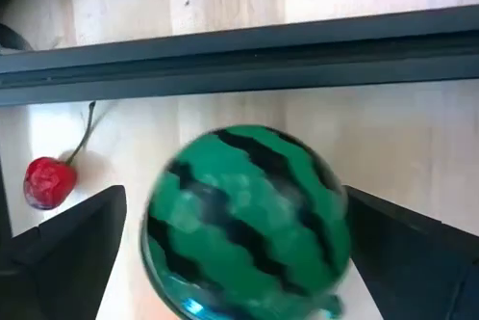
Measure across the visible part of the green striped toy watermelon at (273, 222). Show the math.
Actual size: about 5.5 cm
Edges: (142, 222), (347, 222)
Size in the image = 347 - 142 = 205 px
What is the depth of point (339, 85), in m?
0.096
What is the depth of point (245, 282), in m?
0.074
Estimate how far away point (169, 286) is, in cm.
8.0
